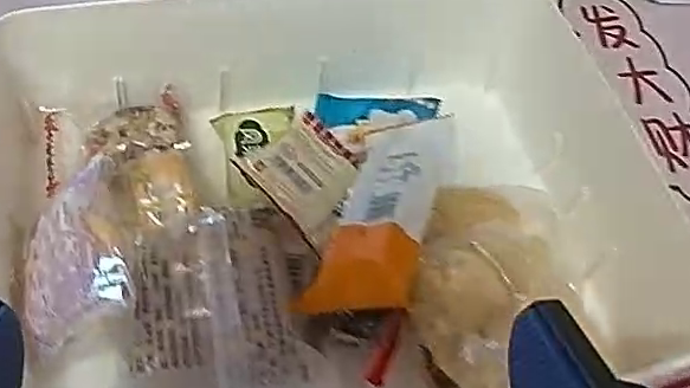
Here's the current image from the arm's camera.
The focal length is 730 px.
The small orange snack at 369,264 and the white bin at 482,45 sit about 20 cm from each other.
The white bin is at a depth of 44 cm.
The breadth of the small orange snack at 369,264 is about 4 cm.
